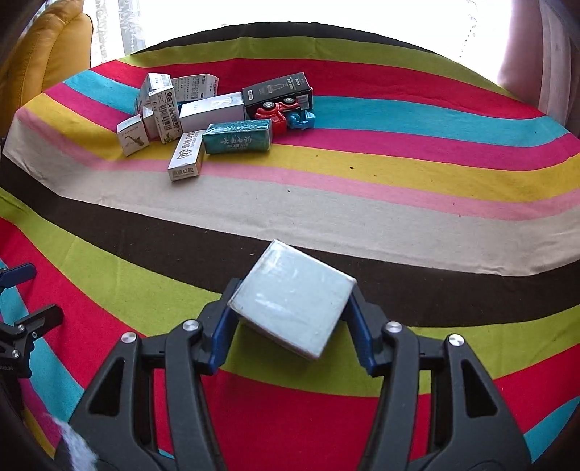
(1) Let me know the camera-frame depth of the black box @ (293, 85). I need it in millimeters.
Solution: 224 millimeters.
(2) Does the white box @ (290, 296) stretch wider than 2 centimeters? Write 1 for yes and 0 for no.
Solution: 1
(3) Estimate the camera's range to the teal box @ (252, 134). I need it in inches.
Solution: 8 inches.
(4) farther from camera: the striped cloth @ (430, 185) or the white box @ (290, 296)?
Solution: The striped cloth.
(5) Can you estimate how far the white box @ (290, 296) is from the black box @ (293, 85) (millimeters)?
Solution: 238 millimeters.
